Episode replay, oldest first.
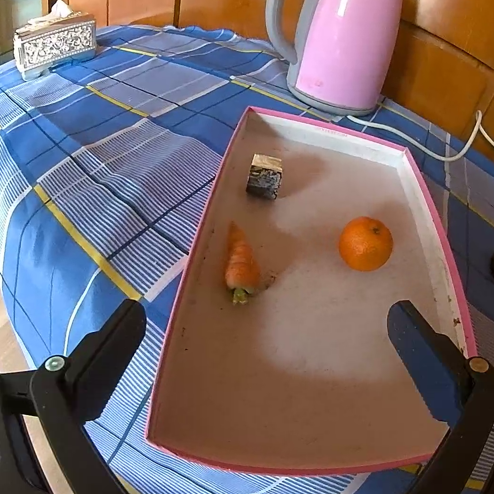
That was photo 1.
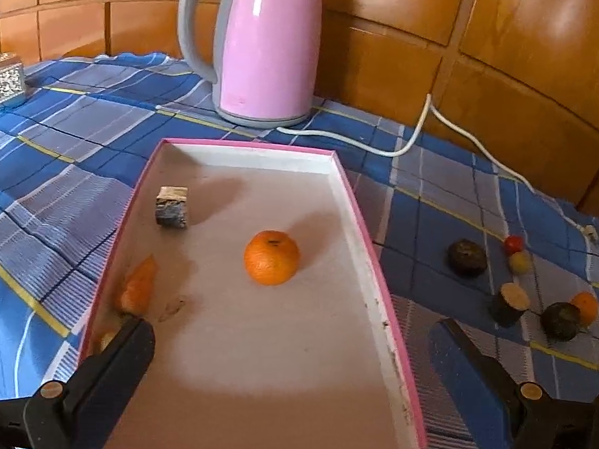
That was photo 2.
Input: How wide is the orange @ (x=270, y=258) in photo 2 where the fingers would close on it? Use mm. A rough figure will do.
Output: roughly 39 millimeters
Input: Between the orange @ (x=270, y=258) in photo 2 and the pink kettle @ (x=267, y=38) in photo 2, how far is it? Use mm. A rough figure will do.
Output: roughly 280 millimeters
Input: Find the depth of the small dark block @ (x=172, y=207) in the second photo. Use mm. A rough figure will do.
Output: roughly 243 millimeters
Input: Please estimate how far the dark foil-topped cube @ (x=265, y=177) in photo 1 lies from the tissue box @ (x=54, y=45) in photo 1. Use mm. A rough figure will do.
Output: roughly 502 millimeters
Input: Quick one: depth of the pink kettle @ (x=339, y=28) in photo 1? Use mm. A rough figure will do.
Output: roughly 300 millimeters
